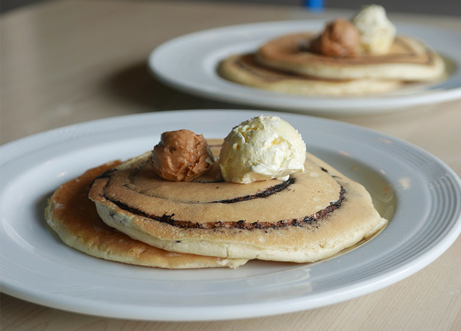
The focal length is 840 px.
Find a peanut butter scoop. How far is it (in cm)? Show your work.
Pixel: (181, 156)
Edges: (151, 158), (212, 154)
Apparent size = sqrt((212 - 151)**2 + (158 - 154)**2) = 61 px
Actual size ~ 3.1 cm
Distance = focal length * actual size / apparent size = 840 * 3.1 / 61 = 42.7 cm
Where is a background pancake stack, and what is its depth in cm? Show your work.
Pixel: (332, 71)
Edges: (217, 69), (443, 67)
Apparent size = sqrt((443 - 217)**2 + (69 - 67)**2) = 226 px
Actual size ~ 17.6 cm
Distance = focal length * actual size / apparent size = 840 * 17.6 / 226 = 65.4 cm
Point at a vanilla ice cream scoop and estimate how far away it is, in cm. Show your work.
Pixel: (261, 151)
Edges: (219, 159), (303, 143)
Apparent size = sqrt((303 - 219)**2 + (159 - 143)**2) = 86 px
Actual size ~ 4.4 cm
Distance = focal length * actual size / apparent size = 840 * 4.4 / 86 = 43.0 cm
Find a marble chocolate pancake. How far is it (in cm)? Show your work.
Pixel: (240, 211)
Edges: (96, 204), (386, 221)
Apparent size = sqrt((386 - 96)**2 + (221 - 204)**2) = 290 px
Actual size ~ 14.0 cm
Distance = focal length * actual size / apparent size = 840 * 14.0 / 290 = 40.6 cm
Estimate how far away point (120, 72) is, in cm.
74.0
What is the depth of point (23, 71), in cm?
73.6
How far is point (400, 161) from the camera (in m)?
0.478
